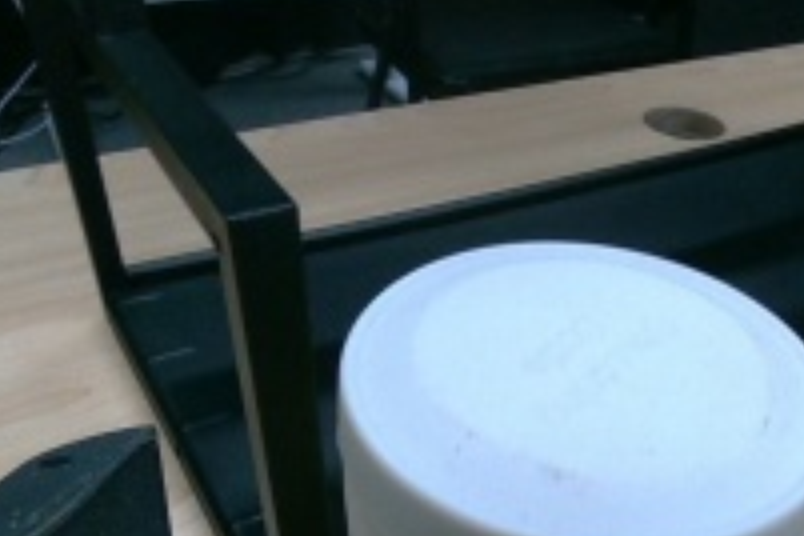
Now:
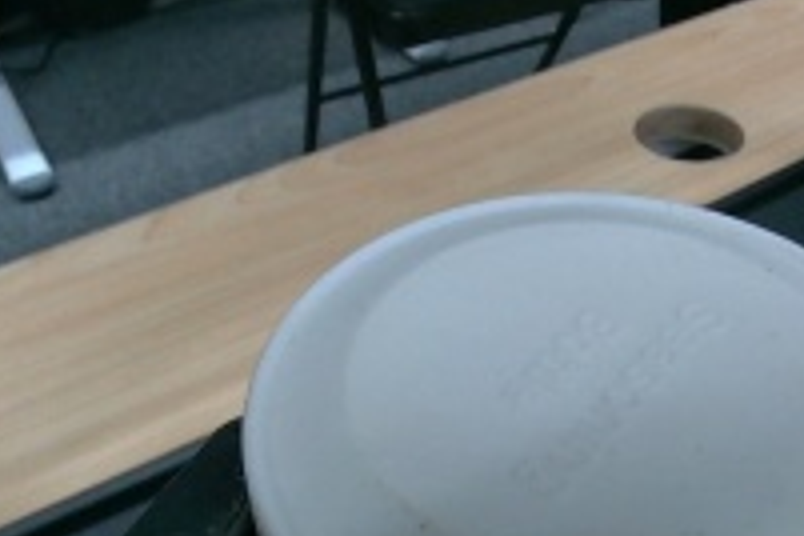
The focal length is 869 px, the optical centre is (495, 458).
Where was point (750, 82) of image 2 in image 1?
[734, 99]
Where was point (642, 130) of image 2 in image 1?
[649, 118]
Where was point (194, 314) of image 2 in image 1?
[309, 183]
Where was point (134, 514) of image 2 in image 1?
hidden
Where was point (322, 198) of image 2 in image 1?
[405, 131]
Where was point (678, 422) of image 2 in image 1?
moved
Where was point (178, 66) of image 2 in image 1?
[238, 127]
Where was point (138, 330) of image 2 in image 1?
hidden
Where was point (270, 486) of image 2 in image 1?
on the gripper
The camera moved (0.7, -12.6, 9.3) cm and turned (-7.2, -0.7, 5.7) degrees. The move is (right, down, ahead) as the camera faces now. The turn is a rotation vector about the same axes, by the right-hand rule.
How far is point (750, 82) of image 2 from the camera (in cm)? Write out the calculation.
Match in image 1: (734, 99)
Lens distortion: small
Without the rotation = (734, 99) rotated by (7.2, 0.7, -5.7) degrees = (716, -63)
Shift in y = -63 - 82 = -145 px
Pixels from centre = -63 - 458 = -521 px
Depth = (focal length * move down - pixels from centre * move ahead) / shift = (869 * (-12.6) - (-521) * 9.3) / (-145) = (-10949.4 - (-4845.3)) / (-145) = -6104.1 / (-145) = 42.1 cm
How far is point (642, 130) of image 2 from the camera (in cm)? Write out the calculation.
Match in image 1: (649, 118)
Lens distortion: small
Without the rotation = (649, 118) rotated by (7.2, 0.7, -5.7) degrees = (627, -31)
Shift in y = -31 - 130 = -161 px
Pixels from centre = -31 - 458 = -489 px
Depth = (focal length * move down - pixels from centre * move ahead) / shift = (869 * (-12.6) - (-489) * 9.3) / (-161) = (-10949.4 - (-4547.7)) / (-161) = -6401.7 / (-161) = 39.8 cm
